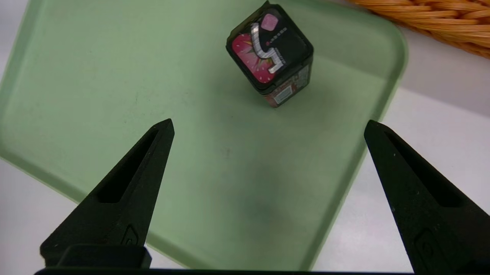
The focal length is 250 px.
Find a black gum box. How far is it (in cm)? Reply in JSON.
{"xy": [269, 48], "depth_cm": 14.7}
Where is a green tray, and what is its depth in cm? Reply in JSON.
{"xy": [121, 65], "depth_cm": 26.0}
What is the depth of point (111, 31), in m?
0.264
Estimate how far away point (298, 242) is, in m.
0.221
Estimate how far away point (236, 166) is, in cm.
23.3
